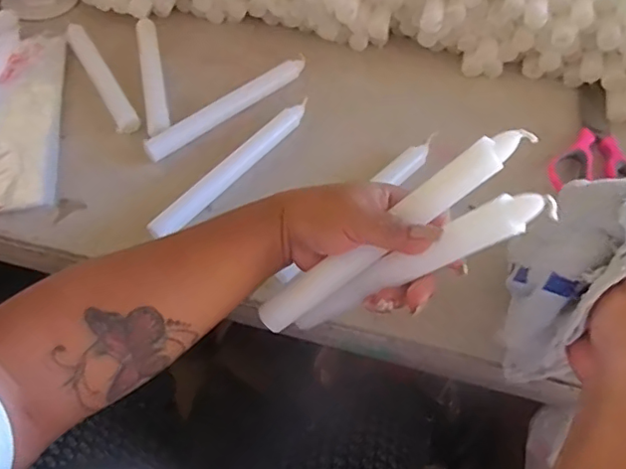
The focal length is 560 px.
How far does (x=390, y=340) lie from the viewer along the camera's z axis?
46.4 centimetres

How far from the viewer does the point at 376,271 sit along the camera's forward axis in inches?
14.56

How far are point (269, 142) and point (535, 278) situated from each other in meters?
0.293

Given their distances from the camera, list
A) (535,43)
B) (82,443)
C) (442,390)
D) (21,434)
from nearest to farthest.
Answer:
(21,434) → (82,443) → (535,43) → (442,390)

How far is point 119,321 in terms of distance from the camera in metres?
0.340

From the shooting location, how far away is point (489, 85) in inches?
24.45

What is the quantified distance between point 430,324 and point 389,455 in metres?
0.183

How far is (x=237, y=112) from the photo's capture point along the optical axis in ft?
1.929

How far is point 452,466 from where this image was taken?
90.9 cm

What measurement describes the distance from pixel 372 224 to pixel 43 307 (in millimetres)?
206

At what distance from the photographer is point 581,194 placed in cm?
36.2

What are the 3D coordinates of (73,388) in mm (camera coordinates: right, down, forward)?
(-143, 92, 333)

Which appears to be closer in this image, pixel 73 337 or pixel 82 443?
pixel 73 337

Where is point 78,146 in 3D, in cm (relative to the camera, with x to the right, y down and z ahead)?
(-23.8, -8.9, 56.5)

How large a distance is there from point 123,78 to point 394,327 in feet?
1.324

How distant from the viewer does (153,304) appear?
13.73 inches

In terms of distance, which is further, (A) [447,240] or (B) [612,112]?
(B) [612,112]

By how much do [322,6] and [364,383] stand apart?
0.547 m

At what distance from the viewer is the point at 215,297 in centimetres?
36.8

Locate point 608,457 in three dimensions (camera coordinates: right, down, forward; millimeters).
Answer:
(166, 125, 313)

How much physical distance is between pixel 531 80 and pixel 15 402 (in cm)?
59.0

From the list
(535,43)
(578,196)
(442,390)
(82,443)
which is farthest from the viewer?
(442,390)

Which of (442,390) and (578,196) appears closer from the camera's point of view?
(578,196)
